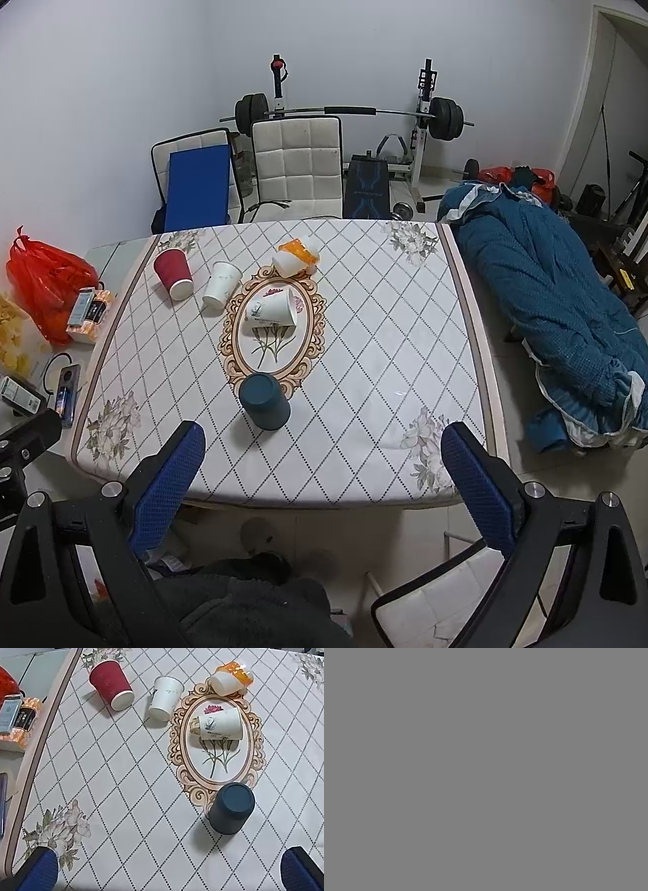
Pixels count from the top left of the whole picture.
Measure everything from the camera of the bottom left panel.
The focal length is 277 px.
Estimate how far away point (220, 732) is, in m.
0.56
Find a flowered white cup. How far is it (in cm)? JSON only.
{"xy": [221, 725], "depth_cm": 55.5}
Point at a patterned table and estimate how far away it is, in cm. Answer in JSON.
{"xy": [121, 813], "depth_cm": 53.0}
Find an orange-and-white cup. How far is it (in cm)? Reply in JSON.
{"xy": [231, 677], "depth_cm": 61.4}
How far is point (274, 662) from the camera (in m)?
0.73
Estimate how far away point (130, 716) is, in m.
0.64
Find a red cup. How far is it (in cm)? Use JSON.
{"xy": [111, 684], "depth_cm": 61.1}
